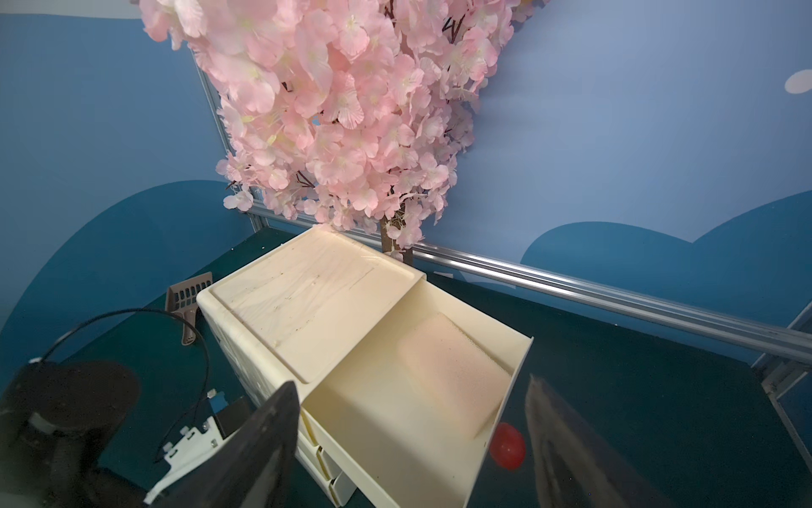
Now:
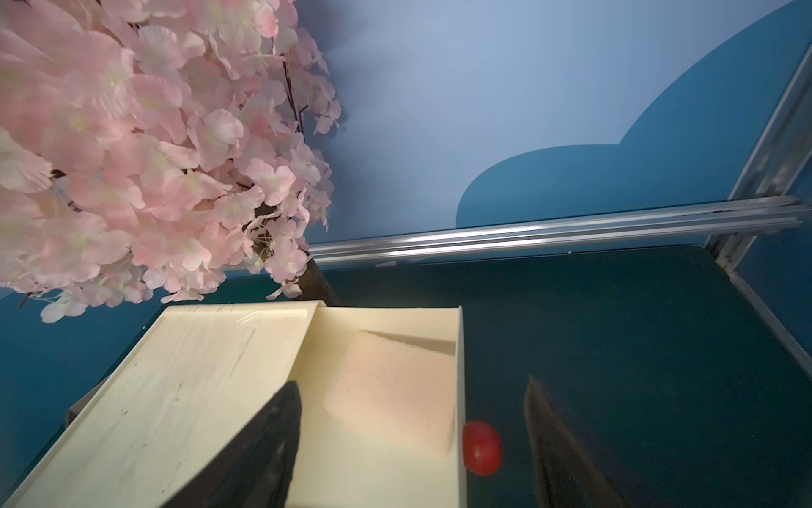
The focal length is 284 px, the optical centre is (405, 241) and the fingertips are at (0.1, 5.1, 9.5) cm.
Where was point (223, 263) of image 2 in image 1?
[377, 214]
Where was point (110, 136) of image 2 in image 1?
[381, 111]
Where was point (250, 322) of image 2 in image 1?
[371, 262]
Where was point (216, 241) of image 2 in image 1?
[380, 198]
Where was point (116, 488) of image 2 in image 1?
[269, 312]
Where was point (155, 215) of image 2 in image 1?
[373, 165]
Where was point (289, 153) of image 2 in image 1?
[446, 158]
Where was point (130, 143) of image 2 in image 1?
[389, 118]
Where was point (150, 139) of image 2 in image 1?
[398, 120]
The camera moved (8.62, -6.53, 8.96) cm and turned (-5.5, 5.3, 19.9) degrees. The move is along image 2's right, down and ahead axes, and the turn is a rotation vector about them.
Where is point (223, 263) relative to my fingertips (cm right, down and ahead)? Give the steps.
In image 1: (377, 214)
Lens distortion: small
Corrected for the turn = (377, 214) rotated by (5.5, -5.3, -19.9) degrees = (338, 202)
Shift in x = 338 − 223 = 115 px
Pixels from centre = 338 − 405 = -67 px
Depth = (focal length × move right − pixels from centre × move ahead) / shift = (284 × 8.62 − (-67) × 8.96) / 115 = (2448.08 − (-600.32)) / 115 = 3048.4 / 115 = 26.5 cm
Right of the camera ≈ -17.1 cm
Down from the camera ≈ 1.9 cm
Offset = (right, down, depth) − fingertips = (-17.1, 1.9, 26.5) − (0.1, 5.1, 9.5) = (-17.2, -3.2, 17.0) cm
Would the fingertips close on that exact spot? no
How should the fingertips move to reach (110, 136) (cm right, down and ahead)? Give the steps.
In image 1: (381, 111)
Lens distortion: small
Corrected for the turn = (381, 111) rotated by (5.5, -5.3, -19.9) degrees = (302, 96)
Shift in x = 302 − 110 = 192 px
Pixels from centre = 302 − 405 = -103 px
Depth = (focal length × move right − pixels from centre × move ahead) / shift = (284 × 8.62 − (-103) × 8.96) / 192 = (2448.08 − (-922.88)) / 192 = 3370.96 / 192 = 17.6 cm
Right of the camera ≈ -18.4 cm
Down from the camera ≈ -6.1 cm
Offset = (right, down, depth) − fingertips = (-18.4, -6.1, 17.6) − (0.1, 5.1, 9.5) = (-18.5, -11.2, 8.1) cm
Would the fingertips close on that exact spot? no
